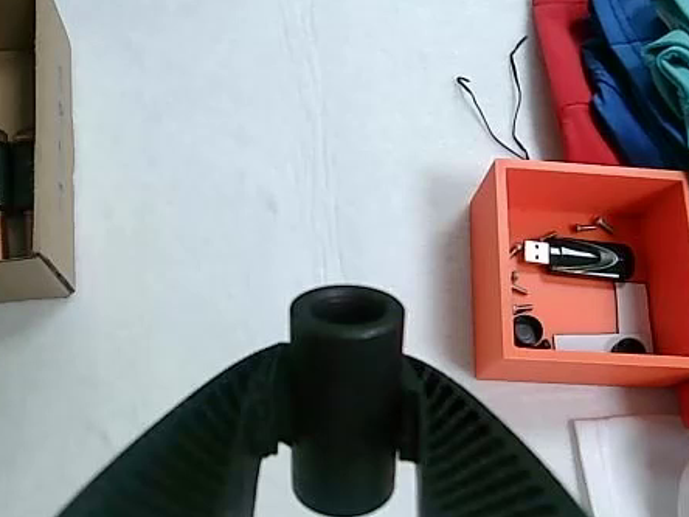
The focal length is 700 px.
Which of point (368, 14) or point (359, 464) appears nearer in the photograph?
point (359, 464)

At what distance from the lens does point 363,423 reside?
0.419ft

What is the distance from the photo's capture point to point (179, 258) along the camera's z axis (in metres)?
0.369

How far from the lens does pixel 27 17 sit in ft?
1.257

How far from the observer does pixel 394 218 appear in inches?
15.20

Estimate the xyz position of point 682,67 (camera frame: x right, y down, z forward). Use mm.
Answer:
(178, -101, 368)

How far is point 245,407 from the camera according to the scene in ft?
0.383

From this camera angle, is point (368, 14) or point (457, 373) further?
point (368, 14)

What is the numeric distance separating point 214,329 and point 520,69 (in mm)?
241

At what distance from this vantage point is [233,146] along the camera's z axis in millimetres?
395

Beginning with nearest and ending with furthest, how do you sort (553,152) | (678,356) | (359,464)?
(359,464) → (678,356) → (553,152)

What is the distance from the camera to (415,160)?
0.400m

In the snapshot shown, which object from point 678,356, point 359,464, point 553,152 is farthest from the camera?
point 553,152

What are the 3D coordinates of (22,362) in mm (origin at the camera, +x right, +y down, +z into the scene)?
(-156, 51, 345)

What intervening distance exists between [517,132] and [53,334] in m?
0.277

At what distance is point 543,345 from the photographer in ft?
1.178

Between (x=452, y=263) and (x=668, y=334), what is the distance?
11.6 cm

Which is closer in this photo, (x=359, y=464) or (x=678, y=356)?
(x=359, y=464)

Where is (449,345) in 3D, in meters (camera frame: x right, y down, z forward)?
(0.055, 0.045, 0.362)

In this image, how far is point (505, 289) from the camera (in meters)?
0.323

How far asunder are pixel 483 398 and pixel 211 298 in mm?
148

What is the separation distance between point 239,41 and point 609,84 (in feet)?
0.709

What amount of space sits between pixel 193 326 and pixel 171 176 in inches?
3.42
